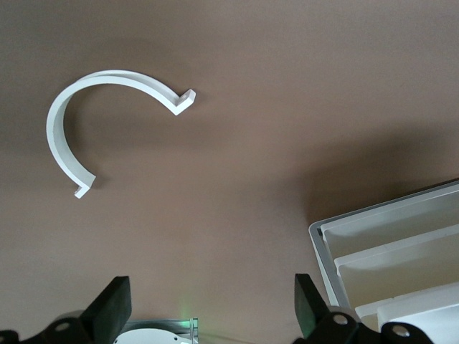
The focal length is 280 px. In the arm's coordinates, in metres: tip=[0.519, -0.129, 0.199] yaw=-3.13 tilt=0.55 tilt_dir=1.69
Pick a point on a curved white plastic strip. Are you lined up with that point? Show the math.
Curved white plastic strip: at (148, 85)
Where the gripper would land: (210, 125)
Offset right in the picture ≈ -0.058 m
Offset up in the picture ≈ 0.057 m
Picture right, in the arm's axes = (cos(yaw), sin(yaw)) = (cos(-3.13), sin(-3.13)) = (-1.000, -0.012)
Picture up, in the arm's axes = (-sin(yaw), cos(yaw)) = (0.012, -1.000)
Move = offset right × picture right + offset up × picture up = -0.058 × (-1.000, -0.012) + 0.057 × (0.012, -1.000) = (0.059, -0.056) m
Target = tip + move = (0.519, -0.129) + (0.059, -0.056) = (0.578, -0.185) m
Length of the move = √(0.059² + (-0.056)²) = 0.081 m
Lined up (within 0.02 m)? 0.081 ≥ 0.02, so no
